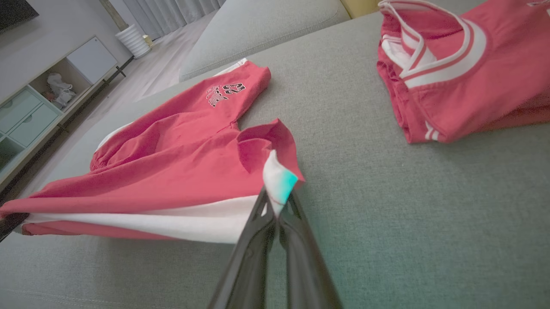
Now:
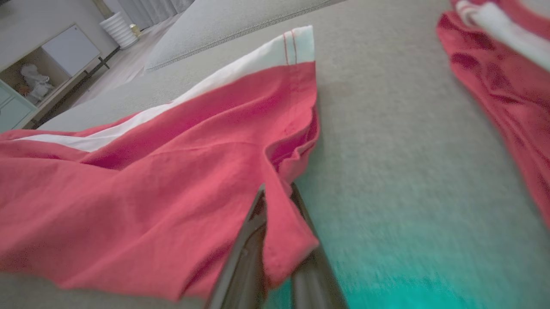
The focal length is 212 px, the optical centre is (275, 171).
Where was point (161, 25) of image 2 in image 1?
[172, 35]
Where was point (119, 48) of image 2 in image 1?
[133, 57]
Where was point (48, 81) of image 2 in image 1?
[71, 89]
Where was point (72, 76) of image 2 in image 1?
[93, 84]
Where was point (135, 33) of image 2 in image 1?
[148, 43]
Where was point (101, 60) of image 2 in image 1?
[118, 69]
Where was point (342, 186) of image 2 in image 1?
[325, 120]
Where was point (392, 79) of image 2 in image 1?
[351, 75]
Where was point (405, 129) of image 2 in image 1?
[353, 96]
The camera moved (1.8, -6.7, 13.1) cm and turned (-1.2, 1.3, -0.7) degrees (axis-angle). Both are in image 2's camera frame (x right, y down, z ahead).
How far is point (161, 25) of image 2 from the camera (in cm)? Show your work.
In image 1: (172, 35)
Lens distortion: small
With the camera's turn undone = (172, 35) rotated by (1.2, -1.3, 0.7) degrees = (166, 26)
Shift in x = 166 - 161 = 5 px, too small to triangulate
Depth ≈ 296.1 cm
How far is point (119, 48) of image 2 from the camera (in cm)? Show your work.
In image 1: (133, 57)
Lens distortion: small
With the camera's turn undone = (133, 57) rotated by (1.2, -1.3, 0.7) degrees = (126, 48)
Shift in x = 126 - 119 = 7 px, too small to triangulate
Depth ≈ 283.8 cm
